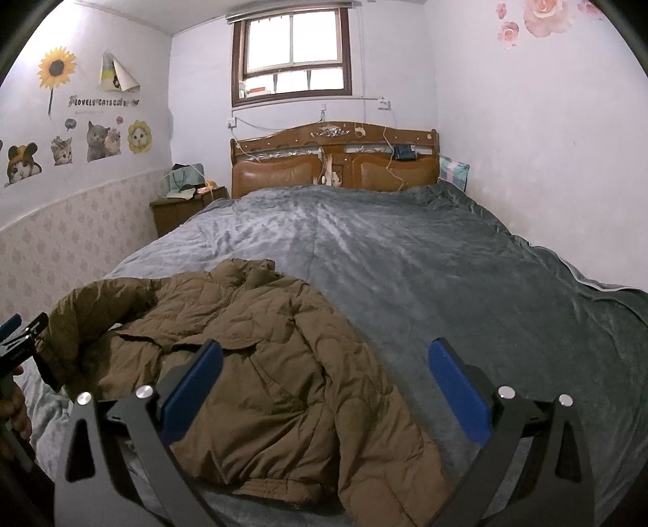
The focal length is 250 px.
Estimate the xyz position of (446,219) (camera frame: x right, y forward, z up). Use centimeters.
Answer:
(63.8, 117.9, 24.9)

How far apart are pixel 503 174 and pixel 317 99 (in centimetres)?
159.0

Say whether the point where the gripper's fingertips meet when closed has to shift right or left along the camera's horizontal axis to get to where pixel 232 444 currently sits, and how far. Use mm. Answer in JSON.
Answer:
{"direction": "left", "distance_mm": 99}

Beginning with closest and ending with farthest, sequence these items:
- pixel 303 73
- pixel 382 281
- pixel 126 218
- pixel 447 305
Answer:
pixel 447 305 < pixel 382 281 < pixel 126 218 < pixel 303 73

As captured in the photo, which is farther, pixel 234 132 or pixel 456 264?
pixel 234 132

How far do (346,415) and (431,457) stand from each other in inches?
4.37

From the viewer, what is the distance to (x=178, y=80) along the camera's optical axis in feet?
5.41

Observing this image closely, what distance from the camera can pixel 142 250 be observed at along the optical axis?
3.148 ft

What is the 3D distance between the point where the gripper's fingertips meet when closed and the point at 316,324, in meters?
0.27

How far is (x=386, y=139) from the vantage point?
1.86m

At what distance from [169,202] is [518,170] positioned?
2.45m

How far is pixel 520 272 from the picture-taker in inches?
25.53

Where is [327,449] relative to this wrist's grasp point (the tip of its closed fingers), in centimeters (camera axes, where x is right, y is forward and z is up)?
(0.2, 8.2, -15.4)

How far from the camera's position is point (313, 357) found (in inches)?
12.73

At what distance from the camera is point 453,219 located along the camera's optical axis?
3.910 feet

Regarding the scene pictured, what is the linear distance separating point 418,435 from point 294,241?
2.871ft

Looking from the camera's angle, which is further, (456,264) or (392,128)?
(392,128)

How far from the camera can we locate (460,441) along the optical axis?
0.814 ft

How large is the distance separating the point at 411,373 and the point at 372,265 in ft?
1.44

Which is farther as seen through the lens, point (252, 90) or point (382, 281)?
point (252, 90)

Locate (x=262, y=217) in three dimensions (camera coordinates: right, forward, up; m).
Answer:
(-0.346, 1.340, 0.278)

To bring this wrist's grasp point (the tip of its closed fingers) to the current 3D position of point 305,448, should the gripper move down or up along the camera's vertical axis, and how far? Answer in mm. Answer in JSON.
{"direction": "down", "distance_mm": 152}

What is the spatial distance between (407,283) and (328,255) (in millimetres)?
313

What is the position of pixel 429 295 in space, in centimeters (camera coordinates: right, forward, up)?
(27.5, 61.1, -7.2)

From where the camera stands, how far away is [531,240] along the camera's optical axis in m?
0.85

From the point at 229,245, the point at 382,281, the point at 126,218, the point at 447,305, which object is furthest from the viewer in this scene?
the point at 126,218

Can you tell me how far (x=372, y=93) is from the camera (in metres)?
1.74
